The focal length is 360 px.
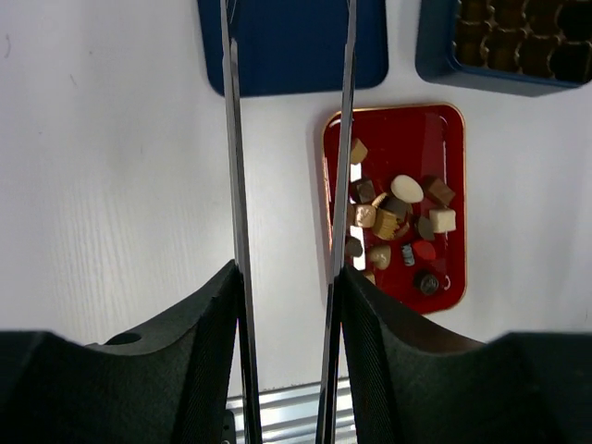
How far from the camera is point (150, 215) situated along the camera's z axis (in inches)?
13.95

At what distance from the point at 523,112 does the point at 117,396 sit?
516 millimetres

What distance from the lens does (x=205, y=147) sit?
356 millimetres

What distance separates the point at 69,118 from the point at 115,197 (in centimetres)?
7.9

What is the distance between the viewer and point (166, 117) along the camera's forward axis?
0.343 m

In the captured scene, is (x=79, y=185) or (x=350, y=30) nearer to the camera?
(x=79, y=185)

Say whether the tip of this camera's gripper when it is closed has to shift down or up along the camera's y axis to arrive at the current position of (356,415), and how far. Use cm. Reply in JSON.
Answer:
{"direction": "down", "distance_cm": 3.4}

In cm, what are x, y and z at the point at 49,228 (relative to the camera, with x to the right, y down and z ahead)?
(-23.1, 0.5, 33.5)

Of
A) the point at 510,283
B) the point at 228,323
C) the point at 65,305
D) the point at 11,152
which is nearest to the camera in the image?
the point at 228,323

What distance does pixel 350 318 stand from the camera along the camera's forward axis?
10.8cm

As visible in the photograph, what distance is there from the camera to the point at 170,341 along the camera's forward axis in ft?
0.224

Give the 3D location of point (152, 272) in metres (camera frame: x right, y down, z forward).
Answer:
(-0.145, 0.048, 0.363)

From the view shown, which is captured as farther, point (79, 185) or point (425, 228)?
point (425, 228)

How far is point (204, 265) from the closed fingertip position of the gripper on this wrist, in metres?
0.244

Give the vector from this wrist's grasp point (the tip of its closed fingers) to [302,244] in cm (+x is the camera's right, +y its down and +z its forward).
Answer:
(1.0, 0.4, 24.7)

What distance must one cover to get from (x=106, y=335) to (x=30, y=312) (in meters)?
0.071

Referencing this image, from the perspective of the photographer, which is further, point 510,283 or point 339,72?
point 510,283

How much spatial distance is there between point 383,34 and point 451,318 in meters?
0.345

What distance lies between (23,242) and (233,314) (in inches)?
12.60

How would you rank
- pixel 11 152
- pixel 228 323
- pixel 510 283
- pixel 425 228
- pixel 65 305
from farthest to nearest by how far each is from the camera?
pixel 510 283 → pixel 425 228 → pixel 65 305 → pixel 11 152 → pixel 228 323

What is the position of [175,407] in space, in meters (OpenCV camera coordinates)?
(-0.021, 0.032, 0.063)

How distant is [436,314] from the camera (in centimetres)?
44.9

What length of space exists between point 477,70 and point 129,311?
419 mm

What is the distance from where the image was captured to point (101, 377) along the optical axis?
0.139 feet

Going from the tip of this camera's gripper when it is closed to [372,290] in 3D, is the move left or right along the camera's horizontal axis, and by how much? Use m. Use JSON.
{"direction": "right", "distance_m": 0.026}

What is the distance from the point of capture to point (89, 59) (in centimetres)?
32.1

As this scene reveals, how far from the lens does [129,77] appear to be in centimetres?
33.1
